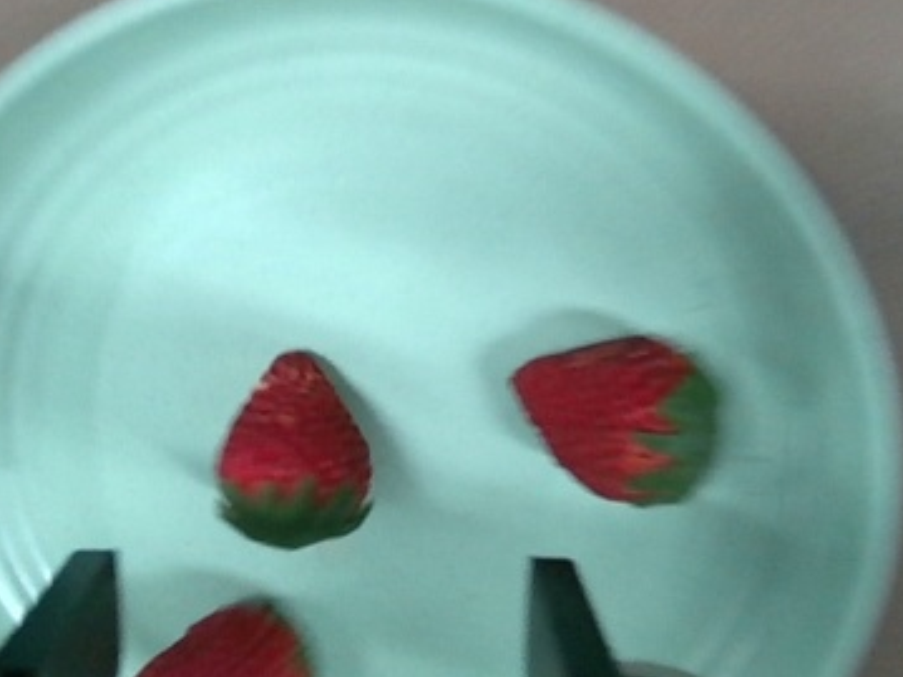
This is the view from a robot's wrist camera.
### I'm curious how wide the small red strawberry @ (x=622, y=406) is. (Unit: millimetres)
33 millimetres

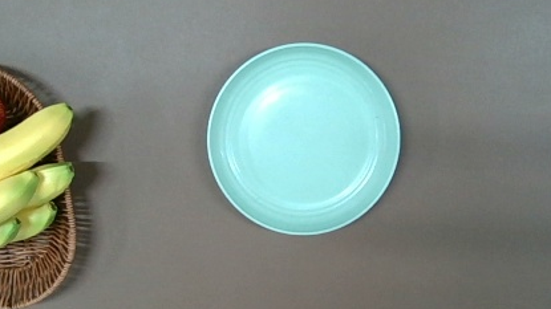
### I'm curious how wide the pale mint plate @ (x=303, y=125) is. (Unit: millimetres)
199 millimetres

